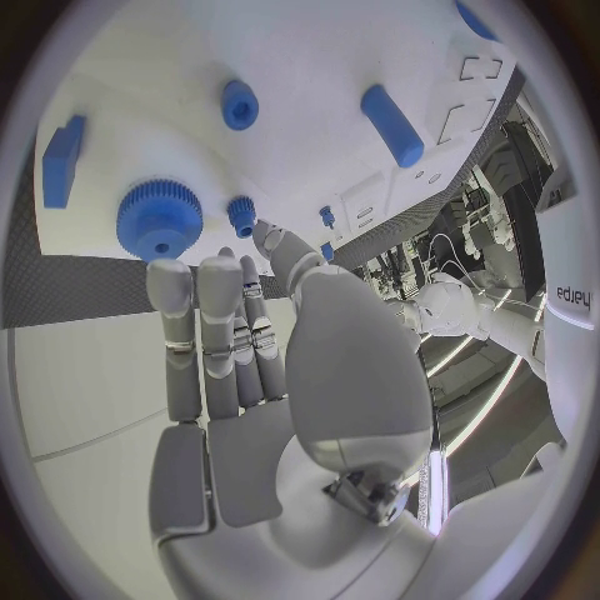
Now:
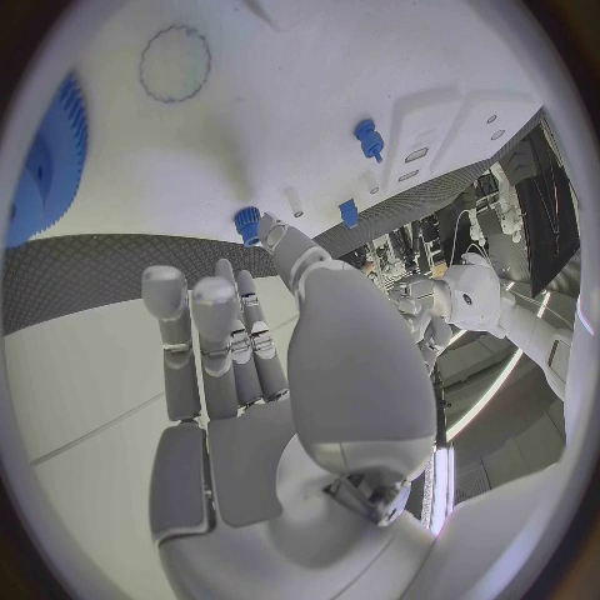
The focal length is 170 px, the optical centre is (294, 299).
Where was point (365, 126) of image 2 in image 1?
[324, 209]
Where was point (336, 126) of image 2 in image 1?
[307, 213]
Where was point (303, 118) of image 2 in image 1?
[289, 214]
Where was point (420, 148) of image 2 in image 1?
[367, 207]
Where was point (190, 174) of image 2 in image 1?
[234, 241]
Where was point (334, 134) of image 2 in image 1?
[307, 216]
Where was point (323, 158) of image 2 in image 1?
[302, 226]
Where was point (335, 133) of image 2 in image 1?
[307, 215]
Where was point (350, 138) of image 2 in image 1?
[317, 215]
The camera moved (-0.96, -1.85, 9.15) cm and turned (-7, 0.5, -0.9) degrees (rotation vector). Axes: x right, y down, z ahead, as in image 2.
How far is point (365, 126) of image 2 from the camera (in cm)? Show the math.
In image 1: (324, 209)
Lens distortion: too large to triangulate
Depth: about 7.7 cm
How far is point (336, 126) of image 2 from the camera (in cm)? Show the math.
In image 1: (307, 213)
Lens distortion: too large to triangulate
Depth: about 7.6 cm
